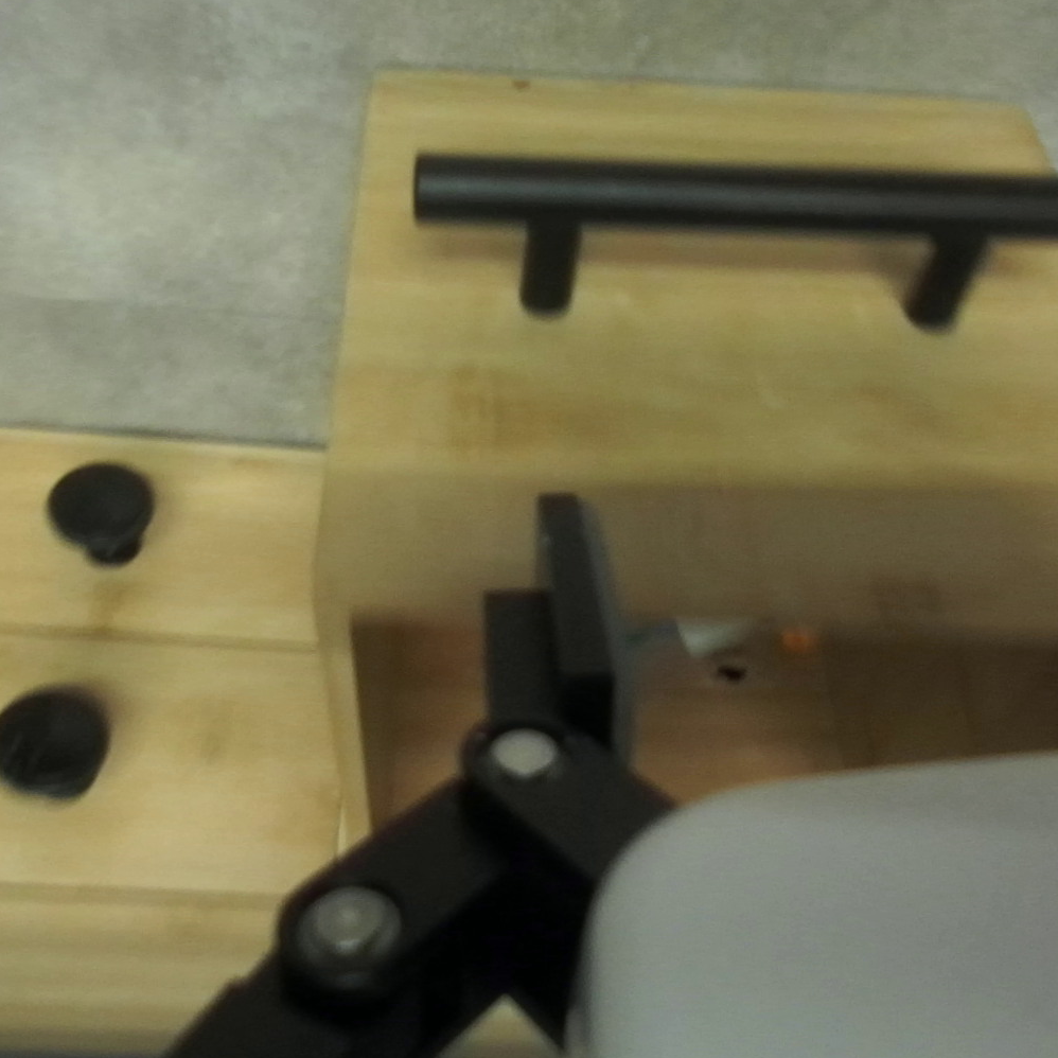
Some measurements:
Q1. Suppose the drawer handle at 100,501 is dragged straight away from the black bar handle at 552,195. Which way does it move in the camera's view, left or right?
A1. left

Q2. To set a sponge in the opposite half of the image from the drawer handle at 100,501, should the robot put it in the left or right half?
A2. right

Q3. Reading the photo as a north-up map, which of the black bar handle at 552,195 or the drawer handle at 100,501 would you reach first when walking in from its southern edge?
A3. the drawer handle

